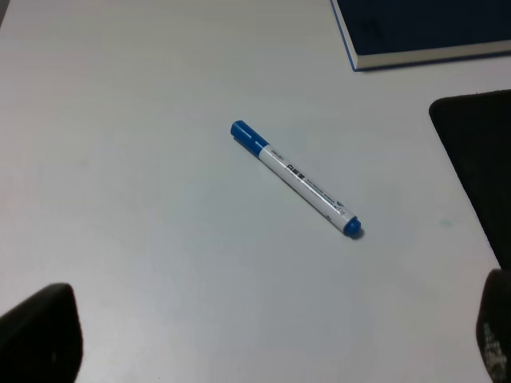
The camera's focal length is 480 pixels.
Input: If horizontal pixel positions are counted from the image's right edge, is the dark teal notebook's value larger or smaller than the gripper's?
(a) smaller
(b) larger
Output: (a) smaller
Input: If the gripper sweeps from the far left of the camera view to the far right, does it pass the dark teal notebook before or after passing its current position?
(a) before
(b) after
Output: (b) after
